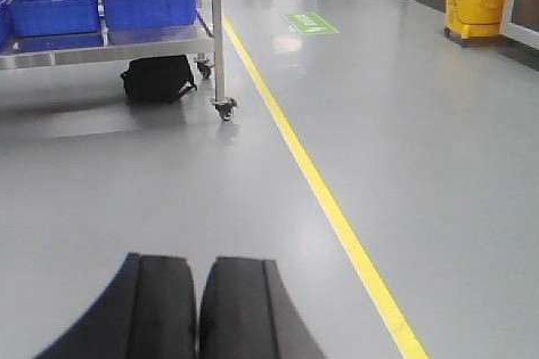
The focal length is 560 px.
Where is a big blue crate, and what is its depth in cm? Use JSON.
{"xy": [153, 3], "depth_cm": 269.0}
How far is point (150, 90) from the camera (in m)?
2.85
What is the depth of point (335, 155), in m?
2.21
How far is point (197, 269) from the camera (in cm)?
162.1
